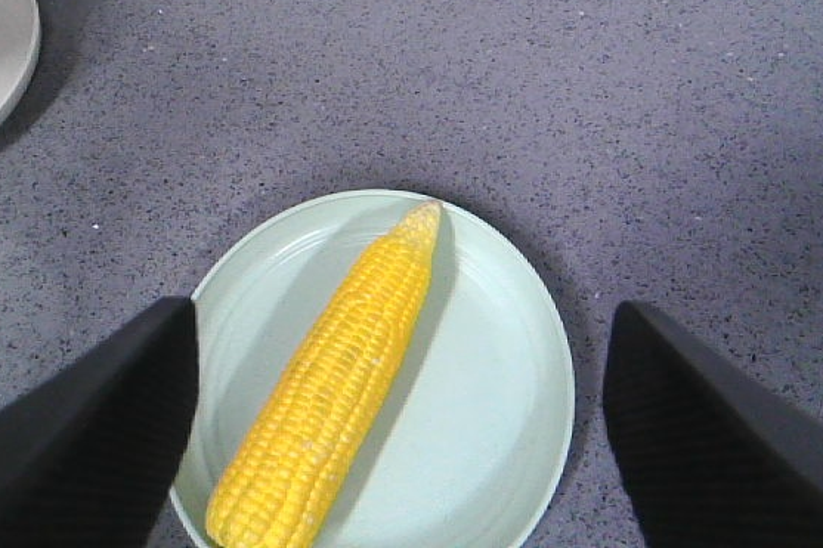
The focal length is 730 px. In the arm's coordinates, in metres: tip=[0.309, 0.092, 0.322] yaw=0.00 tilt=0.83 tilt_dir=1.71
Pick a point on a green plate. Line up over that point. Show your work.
Green plate: at (458, 466)
Going straight down, the gripper lands at: (477, 466)
Error right in the image ≈ -0.009 m
Error up in the image ≈ 0.000 m
Image right, in the arm's axes = (cos(yaw), sin(yaw)) = (cos(0.00), sin(0.00)) = (1.000, 0.000)
Image up, in the arm's axes = (-sin(yaw), cos(yaw)) = (0.000, 1.000)
Move = error right · image right + error up · image up = -0.009 · (1.000, 0.000) + 0.000 · (0.000, 1.000) = (-0.009, 0.000) m
Goal = tip + move = (0.309, 0.092) + (-0.009, 0.000) = (0.300, 0.092) m
Length of the move = √((-0.009)² + 0.000²) = 0.009 m
Already lined up (within 0.02 m)? 0.009 < 0.02, so yes
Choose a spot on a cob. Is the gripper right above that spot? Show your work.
Cob: at (281, 482)
Going straight down, the gripper lands at: (477, 466)
Error right in the image ≈ -0.079 m
Error up in the image ≈ -0.009 m
Image right, in the arm's axes = (cos(yaw), sin(yaw)) = (cos(0.00), sin(0.00)) = (1.000, 0.000)
Image up, in the arm's axes = (-sin(yaw), cos(yaw)) = (0.000, 1.000)
Move = error right · image right + error up · image up = -0.079 · (1.000, 0.000) + (-0.009) · (0.000, 1.000) = (-0.079, -0.009) m
Goal = tip + move = (0.309, 0.092) + (-0.079, -0.009) = (0.230, 0.083) m
Length of the move = √((-0.079)² + (-0.009)²) = 0.080 m
Lined up (within 0.02 m)? 0.080 ≥ 0.02, so no
